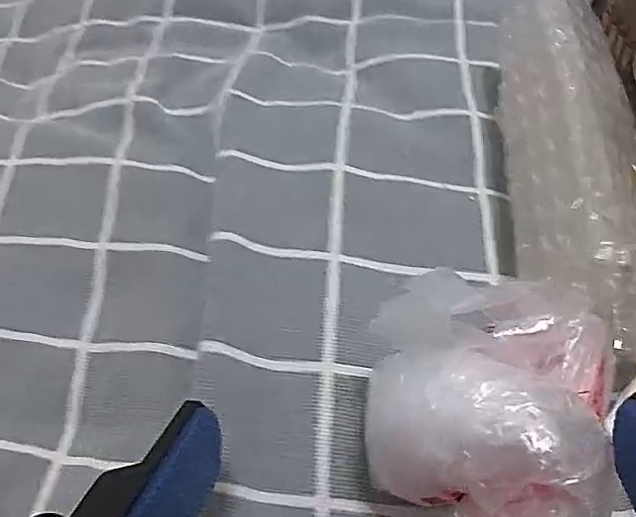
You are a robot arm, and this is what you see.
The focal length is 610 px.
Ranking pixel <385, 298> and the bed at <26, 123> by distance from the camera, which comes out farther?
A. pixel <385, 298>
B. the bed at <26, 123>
B
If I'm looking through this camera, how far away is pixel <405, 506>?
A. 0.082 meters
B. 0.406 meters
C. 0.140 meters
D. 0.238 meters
C
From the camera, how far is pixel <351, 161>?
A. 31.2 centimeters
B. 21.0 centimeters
B
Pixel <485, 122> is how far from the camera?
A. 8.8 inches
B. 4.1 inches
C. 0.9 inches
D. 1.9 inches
A
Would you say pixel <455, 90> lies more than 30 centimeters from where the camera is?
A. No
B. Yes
A
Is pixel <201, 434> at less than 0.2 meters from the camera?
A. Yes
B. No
A
